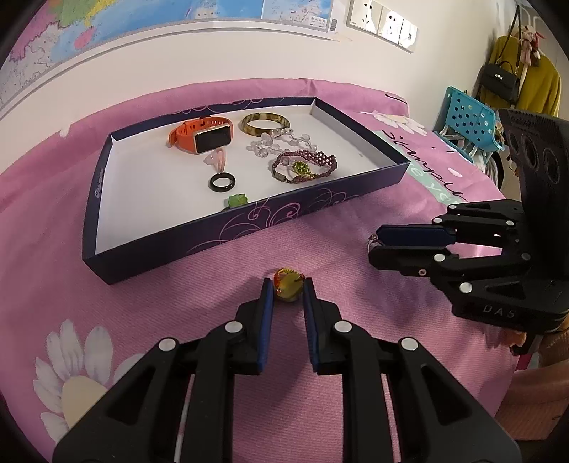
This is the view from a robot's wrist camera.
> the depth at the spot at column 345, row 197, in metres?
Around 0.183 metres.
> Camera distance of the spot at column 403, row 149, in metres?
Around 0.289 metres.
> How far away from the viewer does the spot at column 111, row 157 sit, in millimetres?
Around 175 millimetres.
